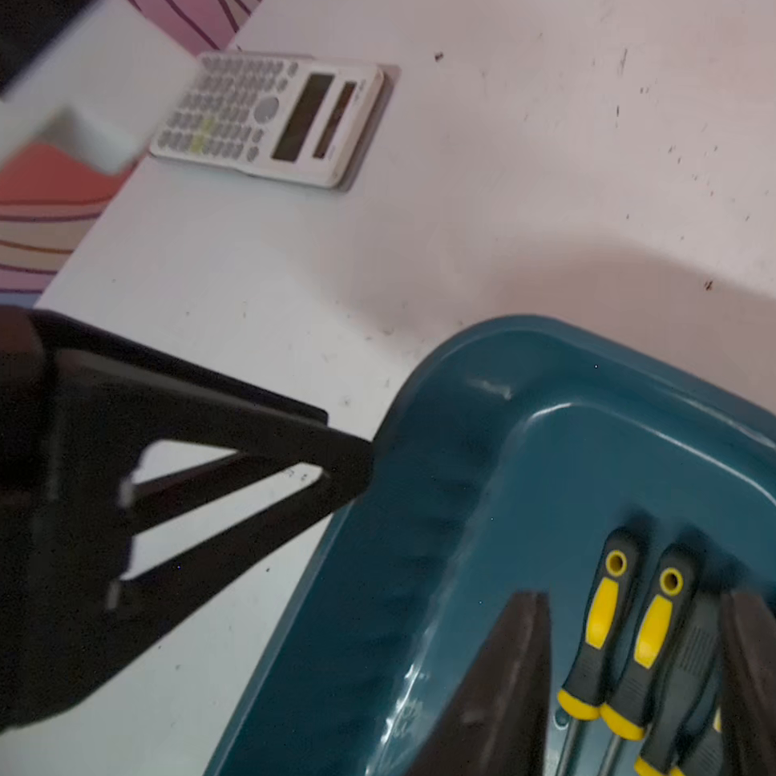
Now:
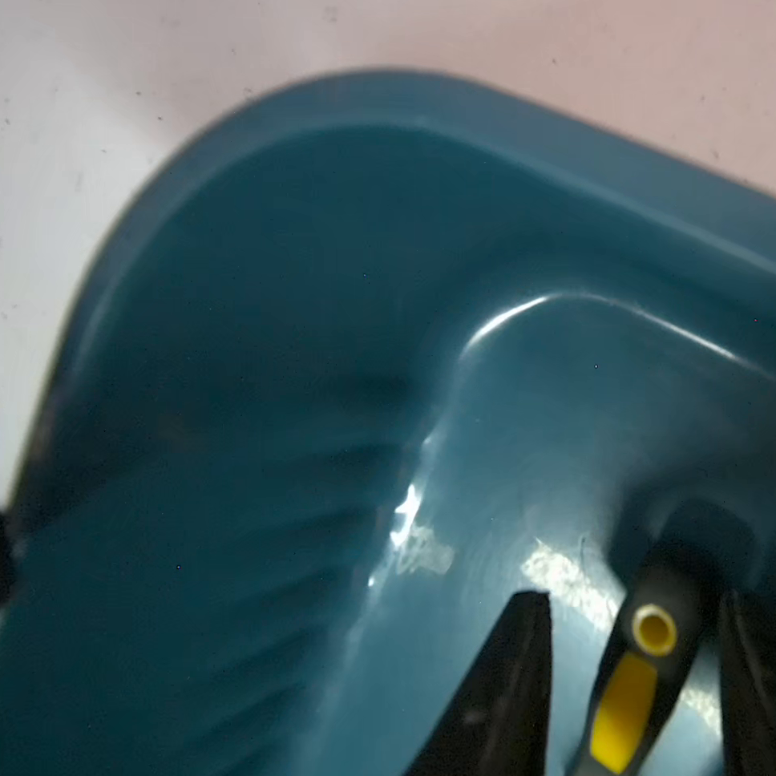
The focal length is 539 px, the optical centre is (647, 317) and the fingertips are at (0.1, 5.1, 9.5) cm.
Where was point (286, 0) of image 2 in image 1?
[436, 260]
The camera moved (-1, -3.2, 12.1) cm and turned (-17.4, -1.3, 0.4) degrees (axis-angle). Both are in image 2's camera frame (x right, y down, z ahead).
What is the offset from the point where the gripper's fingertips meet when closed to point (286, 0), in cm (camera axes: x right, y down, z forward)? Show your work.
In image 1: (436, 260)
Lens distortion: small
Corrected for the turn = (436, 260) rotated by (17.4, 1.3, -0.4) degrees = (432, 86)
Parallax in x = 432 - 286 = 146 px
Pixels from centre = 432 - 647 = -215 px
Depth = (focal length * move right - pixels from centre * move ahead) / parallax = (539 * (-1) - (-215) * 12.1) / 146 = (-539 - (-2601.5)) / 146 = 2062.5 / 146 = 14.1 cm
Right of the camera ≈ -9.4 cm
Down from the camera ≈ -7.8 cm
Offset = (right, down, depth) - fingertips = (-9.4, -7.8, 14.1) - (0.1, 5.1, 9.5) = (-9.5, -12.9, 4.6) cm
Would closing now pinch that exact spot? no
